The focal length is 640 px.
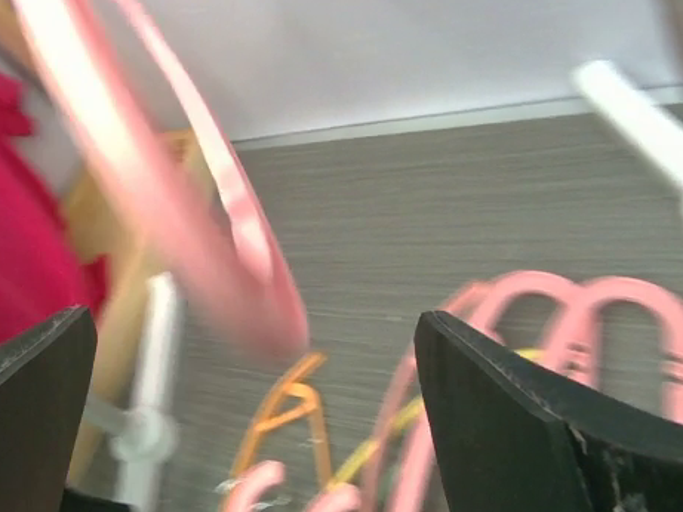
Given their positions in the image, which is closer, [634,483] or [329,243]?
[634,483]

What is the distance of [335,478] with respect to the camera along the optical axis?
20.03 inches

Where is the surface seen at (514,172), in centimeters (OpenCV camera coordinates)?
(15.1, -7.4, 58.7)

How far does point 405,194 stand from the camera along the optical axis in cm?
63.6

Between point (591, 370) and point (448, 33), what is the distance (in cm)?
31.7

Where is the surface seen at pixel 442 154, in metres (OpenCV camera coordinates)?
(0.096, -0.099, 0.638)

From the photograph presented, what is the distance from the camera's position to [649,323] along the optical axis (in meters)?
0.463

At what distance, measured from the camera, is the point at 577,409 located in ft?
0.299

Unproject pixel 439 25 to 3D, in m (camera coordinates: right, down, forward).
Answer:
(0.086, -0.206, 0.583)

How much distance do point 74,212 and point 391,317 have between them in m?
0.527

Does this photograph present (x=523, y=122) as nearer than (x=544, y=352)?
No

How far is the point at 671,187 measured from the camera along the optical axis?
0.510 meters

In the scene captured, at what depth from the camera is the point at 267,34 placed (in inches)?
25.57

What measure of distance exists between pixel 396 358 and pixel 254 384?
5.65 inches

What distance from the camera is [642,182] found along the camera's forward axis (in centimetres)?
52.3

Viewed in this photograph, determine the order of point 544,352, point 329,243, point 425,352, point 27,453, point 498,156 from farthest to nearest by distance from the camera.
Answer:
point 329,243
point 498,156
point 544,352
point 425,352
point 27,453

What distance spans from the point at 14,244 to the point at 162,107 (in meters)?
0.266

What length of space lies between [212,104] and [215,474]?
439 millimetres

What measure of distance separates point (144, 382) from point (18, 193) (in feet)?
0.856

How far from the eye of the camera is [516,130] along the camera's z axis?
0.612 meters

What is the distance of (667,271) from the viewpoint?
47.8 cm

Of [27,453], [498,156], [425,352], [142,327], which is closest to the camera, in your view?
[27,453]

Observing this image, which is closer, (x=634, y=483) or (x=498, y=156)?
(x=634, y=483)
